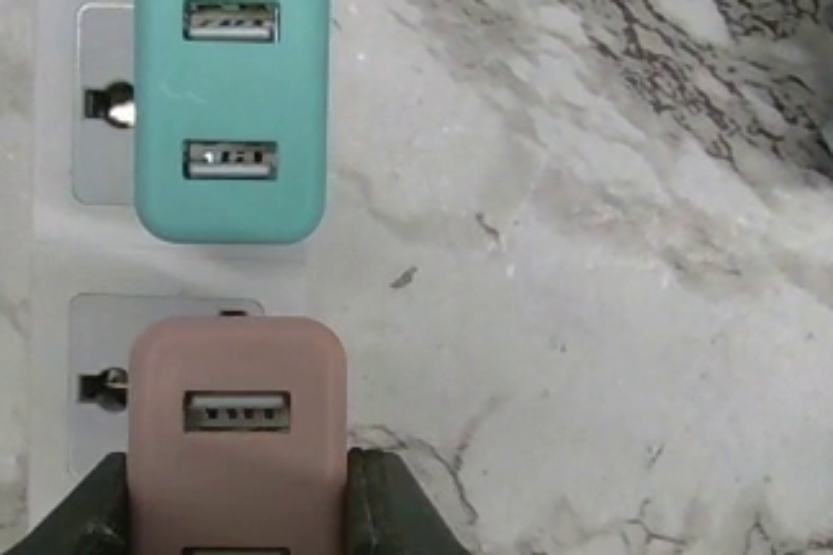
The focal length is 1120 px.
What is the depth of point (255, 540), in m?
0.133
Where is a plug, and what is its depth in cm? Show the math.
Pixel: (232, 471)
Edges: (129, 486), (345, 486)
Size in the image = 345 - 129 = 216 px
Physical size ≈ 2.6 cm
Distance = focal length · physical size / size in the image = 1120 · 2.6 / 216 = 13.5 cm
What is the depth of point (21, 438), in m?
0.228
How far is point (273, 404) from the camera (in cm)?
13.2
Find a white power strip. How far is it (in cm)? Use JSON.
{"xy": [119, 278], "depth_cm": 19.7}
